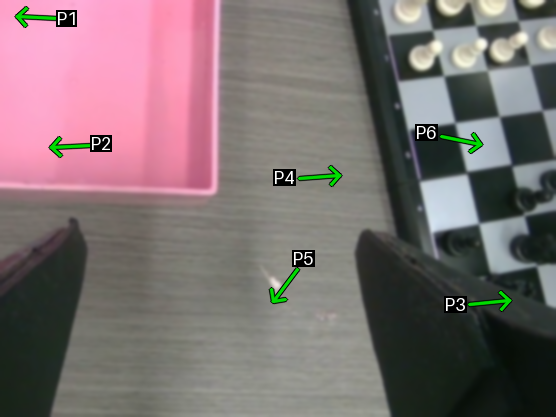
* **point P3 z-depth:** 0.093 meters
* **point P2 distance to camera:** 0.273 meters
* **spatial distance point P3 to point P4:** 0.220 meters
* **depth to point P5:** 0.293 meters
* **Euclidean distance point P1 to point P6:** 0.298 meters
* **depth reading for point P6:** 0.314 meters
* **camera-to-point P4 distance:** 0.310 meters
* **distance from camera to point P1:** 0.276 meters
